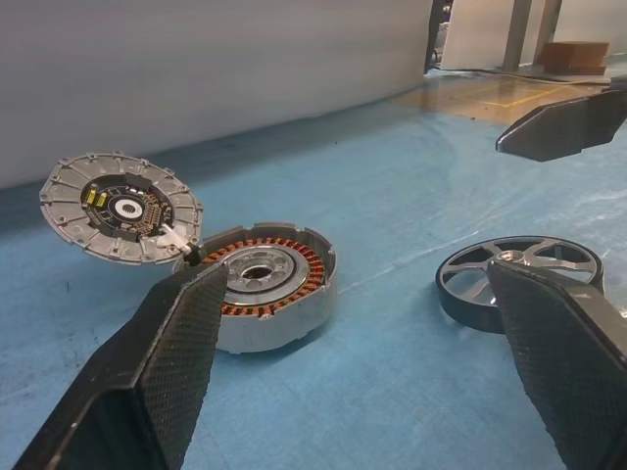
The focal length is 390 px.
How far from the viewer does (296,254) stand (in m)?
0.233

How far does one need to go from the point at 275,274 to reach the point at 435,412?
0.345 feet

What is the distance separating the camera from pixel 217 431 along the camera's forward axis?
6.65 inches

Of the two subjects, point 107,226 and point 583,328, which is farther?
point 107,226

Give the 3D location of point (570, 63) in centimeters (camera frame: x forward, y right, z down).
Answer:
(94.8, 63.5, -43.6)

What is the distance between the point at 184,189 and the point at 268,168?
21.6 cm

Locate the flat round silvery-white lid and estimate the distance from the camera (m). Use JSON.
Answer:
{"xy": [122, 206], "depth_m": 0.231}

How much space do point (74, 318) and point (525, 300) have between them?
25.4 centimetres

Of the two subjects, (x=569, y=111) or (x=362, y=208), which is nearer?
(x=569, y=111)

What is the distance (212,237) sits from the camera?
9.73 inches

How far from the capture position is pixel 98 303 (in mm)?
254

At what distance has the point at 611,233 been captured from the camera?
0.963ft

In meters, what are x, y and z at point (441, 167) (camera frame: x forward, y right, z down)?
(0.441, 0.145, -0.081)

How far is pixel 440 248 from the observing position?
29.3 centimetres

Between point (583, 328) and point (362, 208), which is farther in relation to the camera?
point (362, 208)

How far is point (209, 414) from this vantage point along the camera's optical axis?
0.579ft

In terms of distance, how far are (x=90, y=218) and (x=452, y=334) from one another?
20.9 centimetres

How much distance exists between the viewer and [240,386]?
18.9 centimetres
